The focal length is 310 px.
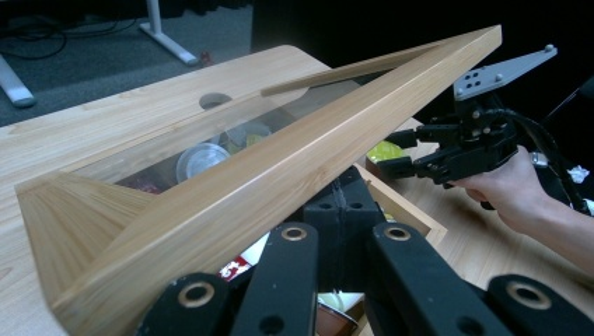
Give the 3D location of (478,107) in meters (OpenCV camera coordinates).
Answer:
(0.173, -0.058, 0.288)

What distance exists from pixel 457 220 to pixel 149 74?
1.588 metres

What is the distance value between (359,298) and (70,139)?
0.348 m

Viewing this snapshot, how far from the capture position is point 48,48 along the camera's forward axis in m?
1.511

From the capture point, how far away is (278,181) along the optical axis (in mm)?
79

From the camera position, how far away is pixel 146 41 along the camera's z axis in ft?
5.724

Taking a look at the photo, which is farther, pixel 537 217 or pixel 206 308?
pixel 537 217

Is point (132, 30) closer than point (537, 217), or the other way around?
point (537, 217)

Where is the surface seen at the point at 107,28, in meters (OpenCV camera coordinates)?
(-1.104, -0.813, 1.753)

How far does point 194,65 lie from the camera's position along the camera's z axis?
166.5 centimetres

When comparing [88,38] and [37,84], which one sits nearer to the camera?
[37,84]

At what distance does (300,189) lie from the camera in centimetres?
8.5

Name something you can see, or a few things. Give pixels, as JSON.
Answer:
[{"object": "clear window", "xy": [265, 116]}]

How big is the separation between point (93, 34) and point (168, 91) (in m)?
1.700

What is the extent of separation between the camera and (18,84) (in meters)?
1.238

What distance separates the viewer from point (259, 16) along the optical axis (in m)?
1.353

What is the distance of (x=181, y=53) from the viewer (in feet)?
5.471

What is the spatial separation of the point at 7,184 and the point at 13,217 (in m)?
0.043
